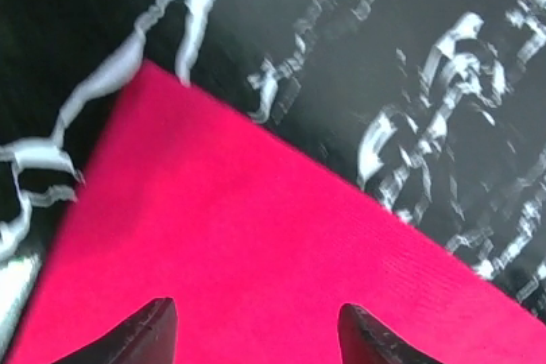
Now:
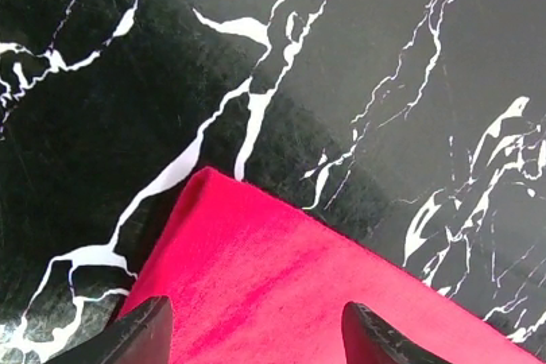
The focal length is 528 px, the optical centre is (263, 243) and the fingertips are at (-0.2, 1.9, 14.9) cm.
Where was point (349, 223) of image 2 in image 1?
[301, 135]
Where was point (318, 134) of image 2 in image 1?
[262, 38]
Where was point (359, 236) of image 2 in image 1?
[311, 150]
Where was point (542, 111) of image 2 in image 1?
[497, 33]
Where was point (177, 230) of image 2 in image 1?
[122, 132]
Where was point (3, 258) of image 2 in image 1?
out of view
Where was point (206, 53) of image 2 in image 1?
out of view
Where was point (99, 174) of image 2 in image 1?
[36, 66]
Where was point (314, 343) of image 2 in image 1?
[273, 259]
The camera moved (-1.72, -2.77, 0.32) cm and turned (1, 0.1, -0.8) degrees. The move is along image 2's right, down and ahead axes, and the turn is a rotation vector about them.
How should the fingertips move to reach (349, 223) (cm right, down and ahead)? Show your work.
Same point in image 1: (301, 135)
Lens distortion: small
Without the rotation = (301, 135) rotated by (-1, -0.1, 0.8) degrees = (301, 145)
Disparity in y = 145 - 223 = -78 px
Pixels from centre = 145 - 243 = -98 px
Depth = (focal length × move down - pixels from centre × move ahead) / disparity = (528 × (-2.77) - (-98) × 0.32) / (-78) = (-1462.56 - (-31.36)) / (-78) = -1431.2 / (-78) = 18.3 cm
Right of the camera = (x - centre x) × depth / focal length = (349 - 263) × 18.3 / 528 = 3.0 cm
Down from the camera = (y - centre y) × depth / focal length = (223 - 243) × 18.3 / 528 = -0.7 cm
Offset = (right, down, depth) - fingertips = (3.0, -0.7, 18.3) - (-0.2, 1.9, 14.9) = (3.2, -2.6, 3.4) cm
Between the fingers? no
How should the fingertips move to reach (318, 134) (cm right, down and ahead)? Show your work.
Same point in image 1: (262, 38)
Lens distortion: small
Without the rotation = (262, 38) rotated by (-1, -0.1, 0.8) degrees = (264, 49)
Disparity in y = 49 - 134 = -85 px
Pixels from centre = 49 - 243 = -194 px
Depth = (focal length × move down - pixels from centre × move ahead) / disparity = (528 × (-2.77) - (-194) × 0.32) / (-85) = (-1462.56 - (-62.08)) / (-85) = -1400.48 / (-85) = 16.5 cm
Right of the camera = (x - centre x) × depth / focal length = (318 - 263) × 16.5 / 528 = 1.7 cm
Down from the camera = (y - centre y) × depth / focal length = (134 - 243) × 16.5 / 528 = -3.4 cm
Offset = (right, down, depth) - fingertips = (1.7, -3.4, 16.5) - (-0.2, 1.9, 14.9) = (1.9, -5.3, 1.6) cm
Between the fingers? no
